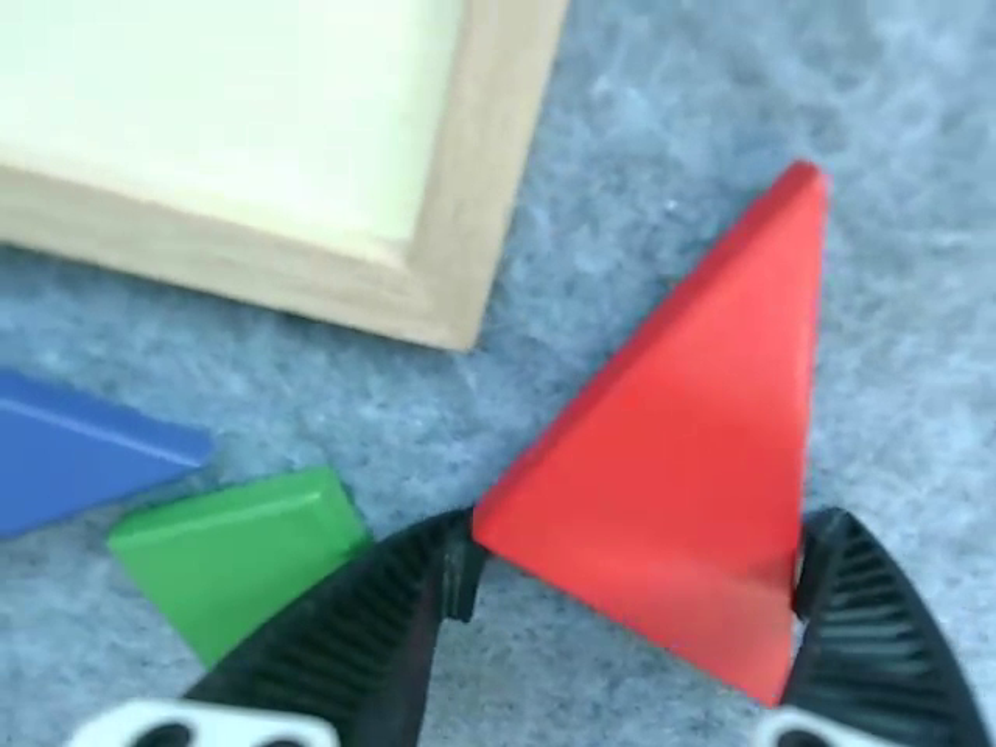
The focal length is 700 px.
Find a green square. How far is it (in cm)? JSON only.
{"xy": [220, 559], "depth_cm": 10.4}
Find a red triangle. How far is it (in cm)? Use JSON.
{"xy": [655, 501], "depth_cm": 9.9}
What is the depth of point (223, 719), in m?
0.070
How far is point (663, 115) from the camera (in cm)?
8.4
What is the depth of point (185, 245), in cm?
8.1
